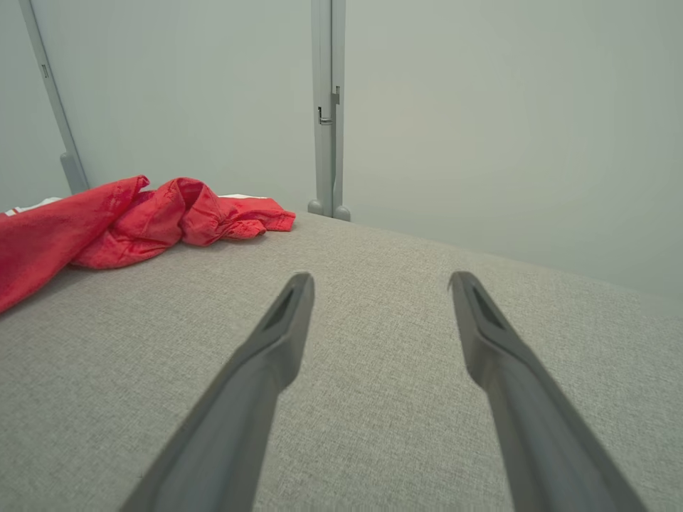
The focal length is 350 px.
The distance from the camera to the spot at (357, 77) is 0.650 m.
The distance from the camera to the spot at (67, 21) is 0.926 m.
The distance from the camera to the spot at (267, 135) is 0.798 m.
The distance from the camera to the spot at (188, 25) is 0.765 m.
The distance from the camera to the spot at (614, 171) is 0.516 m.
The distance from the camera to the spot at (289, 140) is 0.775 m.
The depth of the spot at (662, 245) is 0.525 m.
